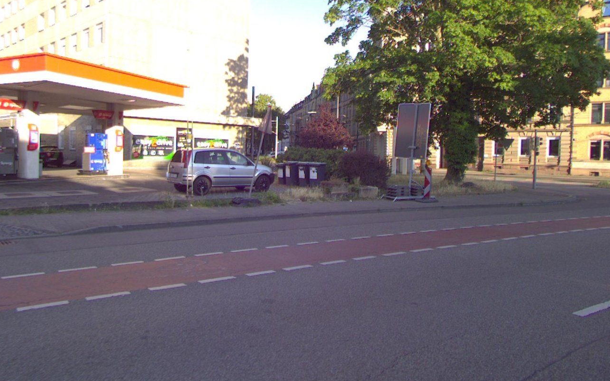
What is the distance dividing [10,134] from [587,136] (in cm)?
5165

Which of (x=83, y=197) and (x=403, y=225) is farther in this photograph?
(x=83, y=197)

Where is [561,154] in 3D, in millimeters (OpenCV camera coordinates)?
(26281, -3694, 51871)

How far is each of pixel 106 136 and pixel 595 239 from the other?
64.6ft

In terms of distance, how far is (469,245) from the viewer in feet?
29.5

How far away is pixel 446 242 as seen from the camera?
30.2 ft

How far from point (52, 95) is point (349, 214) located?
1499 cm

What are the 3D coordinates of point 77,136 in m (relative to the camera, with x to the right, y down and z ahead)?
(-16.66, -3.79, 32.69)

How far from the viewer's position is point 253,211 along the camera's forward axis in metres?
12.8

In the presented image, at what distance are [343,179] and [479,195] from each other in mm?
6335

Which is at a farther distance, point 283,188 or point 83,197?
point 283,188

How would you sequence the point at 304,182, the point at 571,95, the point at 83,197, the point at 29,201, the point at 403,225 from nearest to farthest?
the point at 403,225 → the point at 29,201 → the point at 83,197 → the point at 304,182 → the point at 571,95

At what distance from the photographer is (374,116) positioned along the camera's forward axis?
2916 cm

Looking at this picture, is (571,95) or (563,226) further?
(571,95)

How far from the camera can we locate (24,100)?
58.0ft

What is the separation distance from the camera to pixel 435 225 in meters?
11.6

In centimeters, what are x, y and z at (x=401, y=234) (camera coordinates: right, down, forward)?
(197, 86, 1014)

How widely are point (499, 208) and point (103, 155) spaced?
1716 centimetres

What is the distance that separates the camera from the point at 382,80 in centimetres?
2499

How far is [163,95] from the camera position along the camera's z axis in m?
20.6

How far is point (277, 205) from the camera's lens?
1415 cm

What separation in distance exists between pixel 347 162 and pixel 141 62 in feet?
62.0

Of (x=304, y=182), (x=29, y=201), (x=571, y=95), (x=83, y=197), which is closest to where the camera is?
(x=29, y=201)
